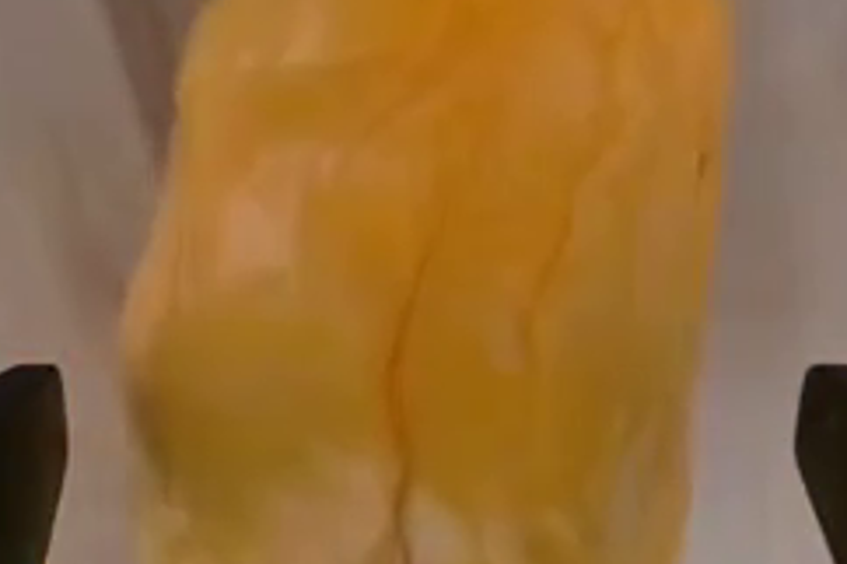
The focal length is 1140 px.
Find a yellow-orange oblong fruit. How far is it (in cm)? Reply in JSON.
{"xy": [414, 345], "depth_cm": 8.8}
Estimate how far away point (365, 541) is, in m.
0.09
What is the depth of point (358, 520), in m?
0.09
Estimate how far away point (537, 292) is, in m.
0.09
